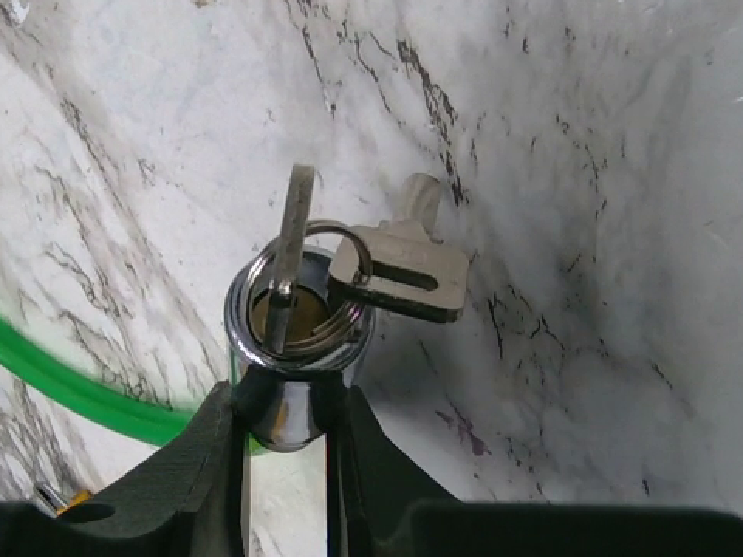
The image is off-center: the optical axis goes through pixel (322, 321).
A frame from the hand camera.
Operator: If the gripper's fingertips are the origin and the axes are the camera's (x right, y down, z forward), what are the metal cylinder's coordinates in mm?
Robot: (0, -5, -37)
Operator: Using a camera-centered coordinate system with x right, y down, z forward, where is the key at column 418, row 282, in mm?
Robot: (15, -6, 96)
